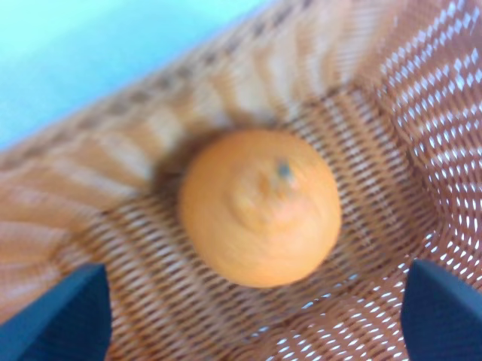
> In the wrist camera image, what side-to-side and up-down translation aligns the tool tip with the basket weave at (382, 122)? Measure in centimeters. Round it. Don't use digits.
Right by eight centimetres, up by zero centimetres
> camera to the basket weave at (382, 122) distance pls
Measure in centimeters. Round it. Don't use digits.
Twenty-eight centimetres
